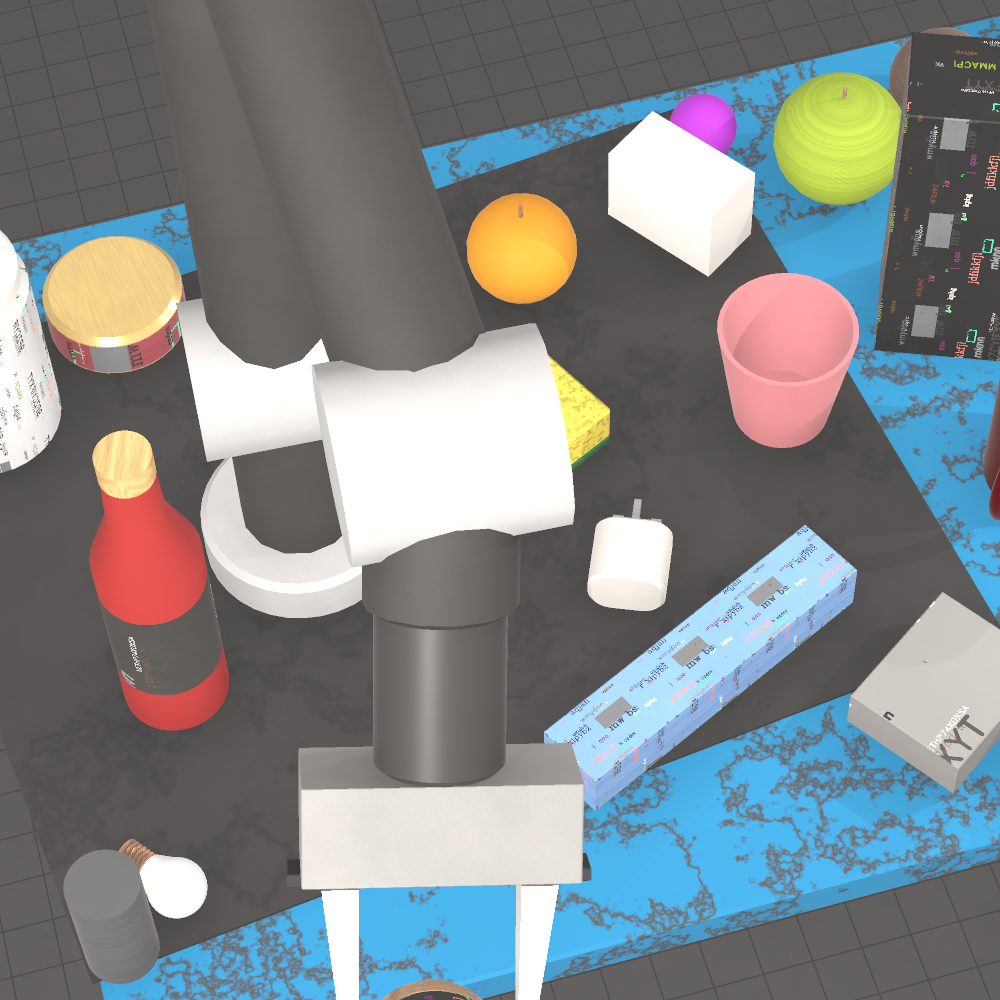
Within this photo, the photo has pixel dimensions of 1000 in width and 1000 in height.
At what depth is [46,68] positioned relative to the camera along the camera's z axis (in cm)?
291.5

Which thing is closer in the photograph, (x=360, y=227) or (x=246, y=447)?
(x=360, y=227)

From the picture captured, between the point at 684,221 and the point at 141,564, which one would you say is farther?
the point at 684,221

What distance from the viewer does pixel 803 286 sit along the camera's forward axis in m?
1.72

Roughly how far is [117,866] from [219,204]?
34.6cm

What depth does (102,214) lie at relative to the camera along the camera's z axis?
2811 mm

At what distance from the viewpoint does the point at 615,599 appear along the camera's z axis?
1674mm

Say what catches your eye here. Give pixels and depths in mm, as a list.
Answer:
- plug (630, 562): 1658 mm
- box (936, 693): 1615 mm

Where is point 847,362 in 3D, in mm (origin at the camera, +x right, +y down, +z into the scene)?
(199, -79, 1678)

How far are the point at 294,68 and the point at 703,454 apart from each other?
1.915 feet

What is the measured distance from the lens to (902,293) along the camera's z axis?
173.3 centimetres

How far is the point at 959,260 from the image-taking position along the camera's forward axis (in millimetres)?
1700

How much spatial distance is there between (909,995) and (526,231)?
34.15 inches

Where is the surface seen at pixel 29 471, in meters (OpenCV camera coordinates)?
(-0.280, -0.017, 1.748)

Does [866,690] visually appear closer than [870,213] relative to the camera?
Yes

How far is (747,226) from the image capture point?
1.82 m

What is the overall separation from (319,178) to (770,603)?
51.9 cm

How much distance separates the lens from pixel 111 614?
1557 mm
